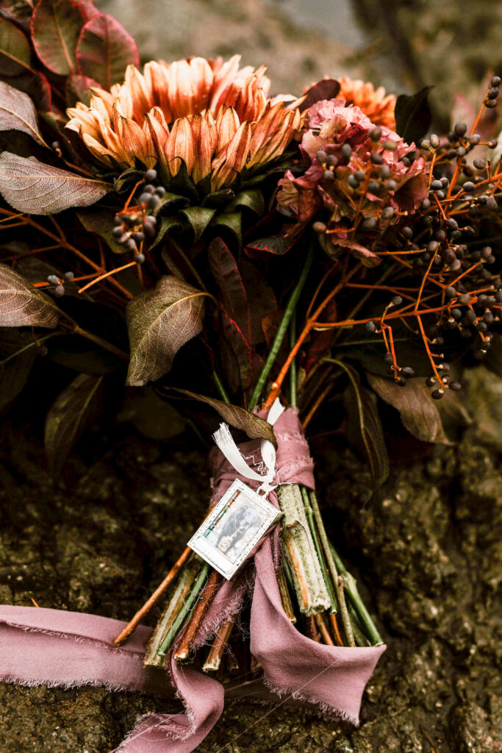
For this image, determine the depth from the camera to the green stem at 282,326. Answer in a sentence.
From the lens, the green stem at 282,326 is about 36.6 centimetres away.
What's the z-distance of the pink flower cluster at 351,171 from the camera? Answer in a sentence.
The pink flower cluster at 351,171 is at a depth of 32.7 centimetres.
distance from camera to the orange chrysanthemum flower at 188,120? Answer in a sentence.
From the viewpoint of this photo, the orange chrysanthemum flower at 188,120 is 33.3 centimetres away.
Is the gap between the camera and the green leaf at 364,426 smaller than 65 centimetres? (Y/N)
Y
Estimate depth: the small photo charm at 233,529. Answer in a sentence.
Measured from the camera, the small photo charm at 233,529 is 34.6 centimetres away.
